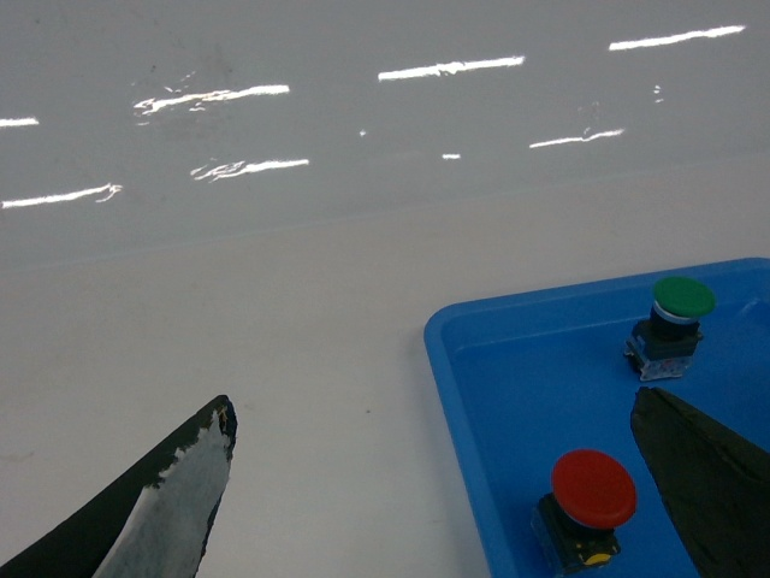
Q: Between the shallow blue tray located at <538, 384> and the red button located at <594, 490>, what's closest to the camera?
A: the red button
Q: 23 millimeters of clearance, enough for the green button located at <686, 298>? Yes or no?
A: no
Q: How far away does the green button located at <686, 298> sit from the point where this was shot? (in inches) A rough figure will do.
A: approx. 13 inches
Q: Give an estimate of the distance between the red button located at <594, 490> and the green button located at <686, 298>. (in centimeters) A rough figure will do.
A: approx. 16 centimeters
